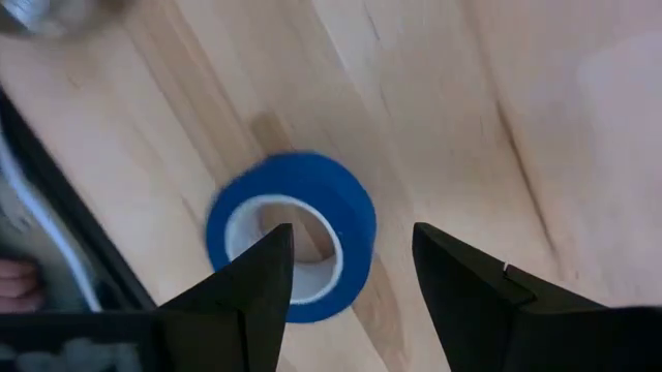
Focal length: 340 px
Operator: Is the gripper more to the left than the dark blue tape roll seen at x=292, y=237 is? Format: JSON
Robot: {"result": false}
